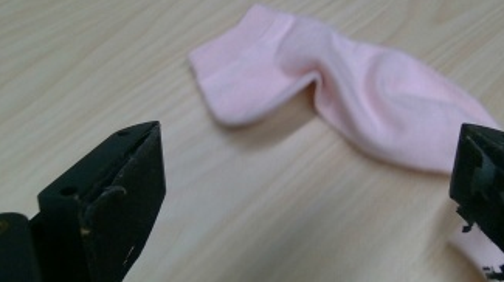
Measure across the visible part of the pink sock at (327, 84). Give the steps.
Real size ≈ 17.9 cm
Opposite edges: (191, 53), (495, 123)
Apparent size = sqrt((495 - 191)^2 + (123 - 53)^2) = 312 px
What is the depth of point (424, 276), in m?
0.15
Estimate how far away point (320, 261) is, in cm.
15.6
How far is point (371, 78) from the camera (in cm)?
19.5
